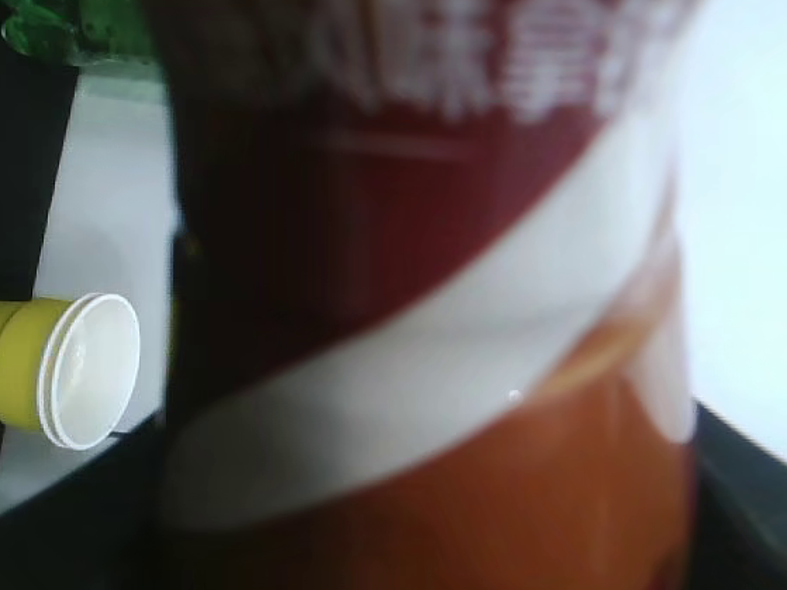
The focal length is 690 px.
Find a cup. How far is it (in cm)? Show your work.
Position in the image: (59, 375)
Edge pixels: (61, 302), (61, 447)
Span in the image = 447 - 302 = 145 px
Real span ≈ 6.5 cm
Distance from the camera = focal length * real span / span in the image = 690 * 6.5 / 145 = 30.9 cm
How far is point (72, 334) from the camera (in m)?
0.315
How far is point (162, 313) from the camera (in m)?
0.413
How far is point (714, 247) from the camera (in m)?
0.439
